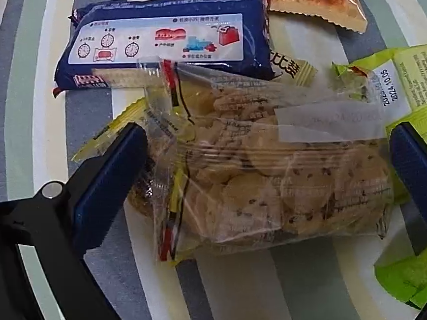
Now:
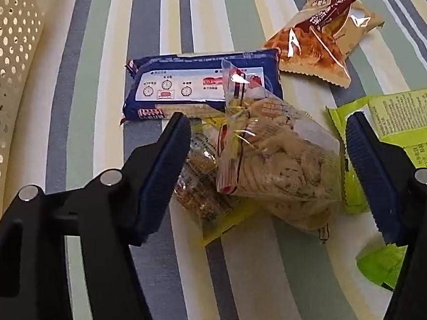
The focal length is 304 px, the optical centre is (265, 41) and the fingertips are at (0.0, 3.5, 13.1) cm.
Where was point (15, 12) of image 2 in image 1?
out of view
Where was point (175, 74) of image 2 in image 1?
[120, 26]
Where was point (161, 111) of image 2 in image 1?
[102, 78]
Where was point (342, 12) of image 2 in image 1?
out of view
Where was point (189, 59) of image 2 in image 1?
[141, 4]
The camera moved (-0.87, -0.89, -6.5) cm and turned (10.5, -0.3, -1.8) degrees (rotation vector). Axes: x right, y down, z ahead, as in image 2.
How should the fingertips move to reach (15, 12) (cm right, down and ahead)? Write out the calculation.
Same point in image 1: out of view, so can't triangulate
Depth ≈ 18.0 cm
Right of the camera ≈ -20.0 cm
Down from the camera ≈ -2.4 cm
Offset = (right, down, depth) − fingertips = (-20.0, -2.4, 18.0) − (0.0, 3.5, 13.1) = (-20.0, -5.9, 4.9) cm
If I closed now, would that point be between the fingertips? no
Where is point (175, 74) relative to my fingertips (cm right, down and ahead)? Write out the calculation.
Same point in image 1: (120, 26)
Lens distortion: too large to triangulate
Depth ≈ 20.2 cm
Right of the camera ≈ -6.2 cm
Down from the camera ≈ 2.3 cm
Offset = (right, down, depth) − fingertips = (-6.2, 2.3, 20.2) − (0.0, 3.5, 13.1) = (-6.2, -1.2, 7.1) cm
If I closed now, would that point be between the fingertips? no
